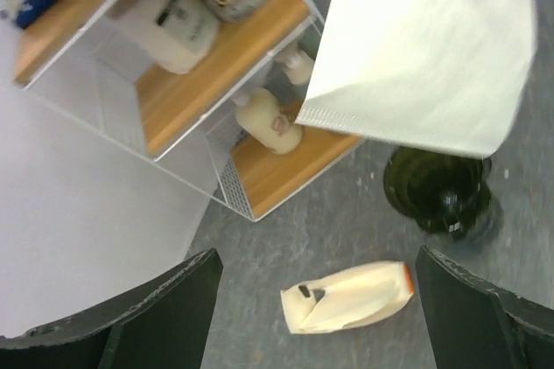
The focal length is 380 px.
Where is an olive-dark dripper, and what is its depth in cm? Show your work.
Position in the image: (435, 188)
Edges: (384, 186), (491, 202)
Size in the image = √((491 − 384)² + (202 − 186)²) = 108 px
Real size ≈ 11.7 cm
Distance = focal length × real size ÷ size in the image = 380 × 11.7 ÷ 108 = 41.2 cm
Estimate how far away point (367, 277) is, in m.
0.518
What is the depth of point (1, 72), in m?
0.503
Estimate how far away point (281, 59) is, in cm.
53.7
